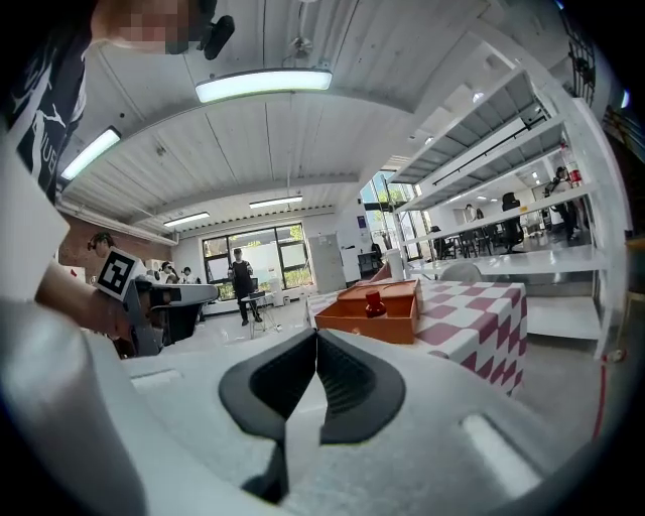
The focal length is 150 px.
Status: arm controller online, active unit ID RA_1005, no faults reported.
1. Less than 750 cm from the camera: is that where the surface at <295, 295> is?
yes
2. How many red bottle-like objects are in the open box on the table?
There is one red bottle-like object in the box.
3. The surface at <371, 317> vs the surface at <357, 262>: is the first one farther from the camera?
no
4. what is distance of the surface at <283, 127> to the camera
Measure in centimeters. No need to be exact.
170 cm
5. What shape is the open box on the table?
The open box is rectangular.
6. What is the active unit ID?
RA_1005
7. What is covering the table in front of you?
A checkered cloth
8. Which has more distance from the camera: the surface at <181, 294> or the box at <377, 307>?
the box at <377, 307>
